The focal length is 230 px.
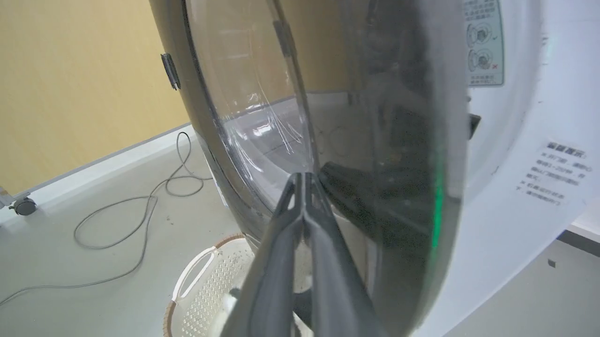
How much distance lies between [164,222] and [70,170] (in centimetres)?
47.1

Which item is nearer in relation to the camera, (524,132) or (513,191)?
(524,132)

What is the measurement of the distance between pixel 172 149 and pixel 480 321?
4.066ft

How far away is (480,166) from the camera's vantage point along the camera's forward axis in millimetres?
194

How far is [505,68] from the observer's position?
155mm

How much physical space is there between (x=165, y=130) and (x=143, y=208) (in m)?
0.404

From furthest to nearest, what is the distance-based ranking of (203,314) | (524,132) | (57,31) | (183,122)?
(183,122)
(57,31)
(203,314)
(524,132)

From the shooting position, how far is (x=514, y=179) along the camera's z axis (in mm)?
174

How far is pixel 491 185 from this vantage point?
0.188 metres

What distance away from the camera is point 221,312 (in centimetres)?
50.6

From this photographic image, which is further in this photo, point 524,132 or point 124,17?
point 124,17

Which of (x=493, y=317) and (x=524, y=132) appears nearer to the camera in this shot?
(x=524, y=132)

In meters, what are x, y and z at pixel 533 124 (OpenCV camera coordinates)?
(0.160, -0.029, 0.149)

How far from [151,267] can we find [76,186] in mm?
568

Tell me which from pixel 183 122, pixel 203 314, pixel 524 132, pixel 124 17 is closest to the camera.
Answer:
pixel 524 132

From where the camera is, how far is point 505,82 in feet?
0.521

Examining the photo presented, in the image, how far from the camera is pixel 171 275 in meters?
0.599

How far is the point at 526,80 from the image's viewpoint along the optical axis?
0.474 feet

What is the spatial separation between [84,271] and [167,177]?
40.0 cm

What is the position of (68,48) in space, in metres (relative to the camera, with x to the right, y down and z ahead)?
(-0.751, -0.387, 0.702)

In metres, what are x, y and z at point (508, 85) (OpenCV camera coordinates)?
(0.150, -0.058, 0.158)

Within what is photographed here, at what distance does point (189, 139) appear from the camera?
1.131 metres

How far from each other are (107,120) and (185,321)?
33.21 inches
